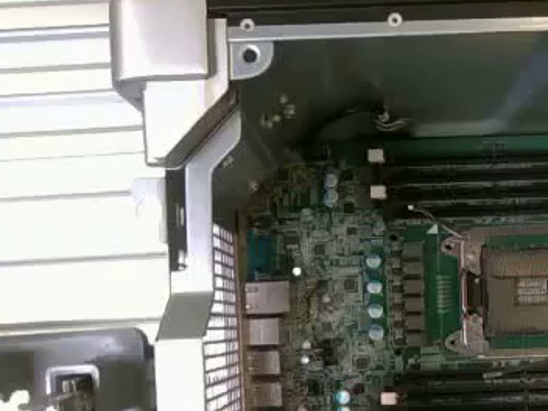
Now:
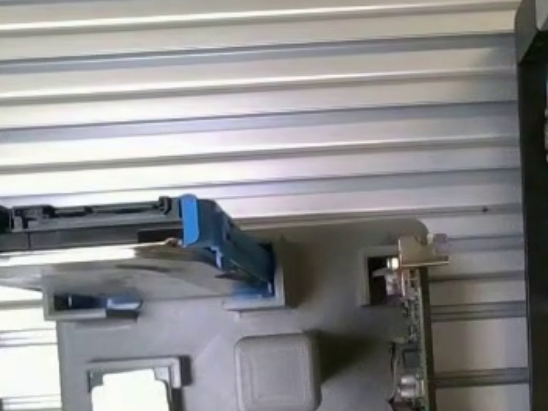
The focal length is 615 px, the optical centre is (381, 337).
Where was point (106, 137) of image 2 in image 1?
out of view
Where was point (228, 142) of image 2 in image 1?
out of view
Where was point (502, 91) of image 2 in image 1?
hidden
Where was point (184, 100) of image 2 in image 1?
out of view
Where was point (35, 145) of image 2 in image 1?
out of view
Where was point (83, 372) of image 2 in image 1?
out of view
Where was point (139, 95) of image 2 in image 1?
out of view
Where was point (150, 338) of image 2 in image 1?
out of view
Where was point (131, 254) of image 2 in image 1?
out of view
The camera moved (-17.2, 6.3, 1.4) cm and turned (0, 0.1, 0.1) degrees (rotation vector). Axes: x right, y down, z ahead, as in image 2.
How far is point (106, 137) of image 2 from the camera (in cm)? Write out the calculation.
In image 1: out of view, so can't triangulate
Depth ≈ 36.1 cm
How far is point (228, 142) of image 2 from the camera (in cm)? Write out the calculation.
In image 1: out of view, so can't triangulate
Depth ≈ 36.1 cm
